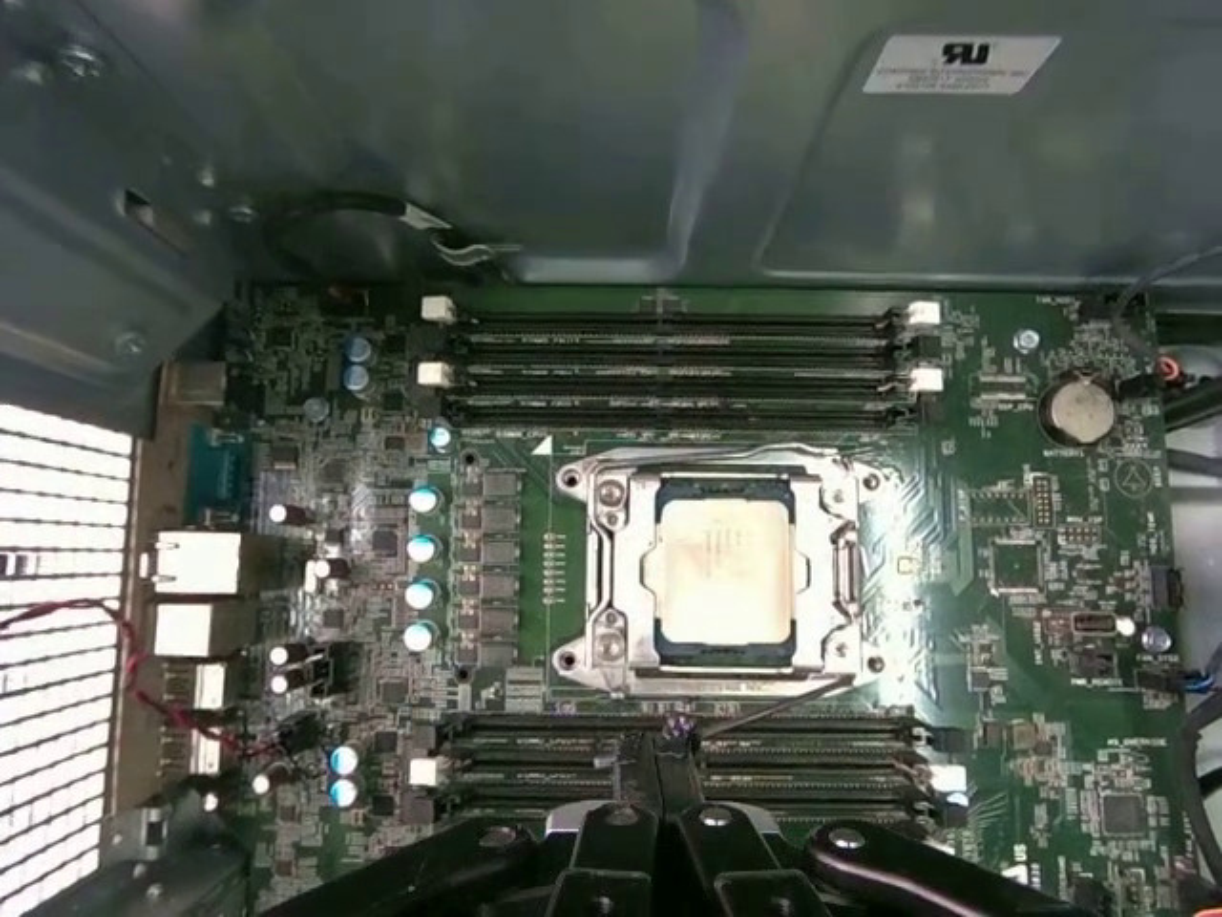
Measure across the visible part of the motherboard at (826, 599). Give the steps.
Physical span: about 28.4 cm
Edge pixels: (263, 595), (1178, 602)
Span in the image = sqrt((1178 - 263)^2 + (602 - 595)^2) = 915 px
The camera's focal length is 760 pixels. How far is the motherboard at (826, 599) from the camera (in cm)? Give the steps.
Distance = focal length * physical span / span in the image = 760 * 28.4 / 915 = 23.6 cm
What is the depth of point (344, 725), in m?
0.23
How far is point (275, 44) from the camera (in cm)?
13.5
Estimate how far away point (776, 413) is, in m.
0.24
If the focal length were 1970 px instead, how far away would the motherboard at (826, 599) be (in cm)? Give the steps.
Distance = focal length * physical span / span in the image = 1970 * 28.4 / 915 = 61.1 cm
